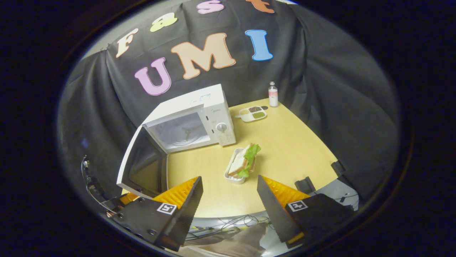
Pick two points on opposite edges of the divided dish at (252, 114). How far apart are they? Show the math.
Physical span ≈ 18.1 cm
Edges: (238, 117), (265, 110)
Apparent span = √((265 − 238)² + (117 − 110)²) = 28 px
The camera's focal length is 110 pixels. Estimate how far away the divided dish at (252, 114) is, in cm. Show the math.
Depth = focal length × physical span ÷ apparent span = 110 × 18.1 ÷ 28 = 71.1 cm
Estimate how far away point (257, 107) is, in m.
0.76
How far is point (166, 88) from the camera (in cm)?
68.3
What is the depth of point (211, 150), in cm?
56.4
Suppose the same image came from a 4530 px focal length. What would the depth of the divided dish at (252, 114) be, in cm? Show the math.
Depth = focal length × physical span ÷ apparent span = 4530 × 18.1 ÷ 28 = 2928.3 cm
